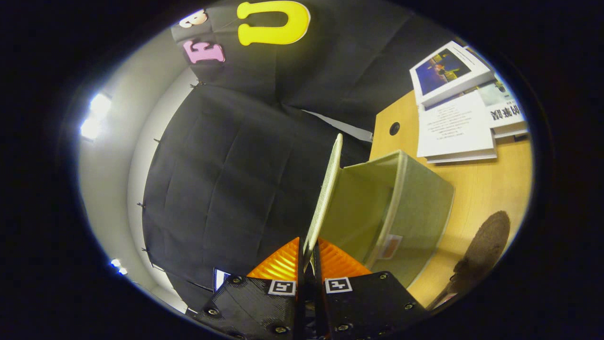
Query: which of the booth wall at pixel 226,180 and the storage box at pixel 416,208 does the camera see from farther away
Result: booth wall
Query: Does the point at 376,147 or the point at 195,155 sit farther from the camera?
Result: point at 195,155
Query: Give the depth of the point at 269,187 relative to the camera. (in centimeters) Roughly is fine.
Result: 91
